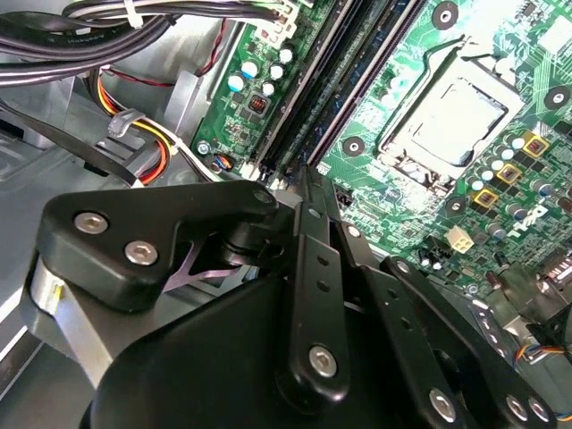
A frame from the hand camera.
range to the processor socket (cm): 18
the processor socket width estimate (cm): 5
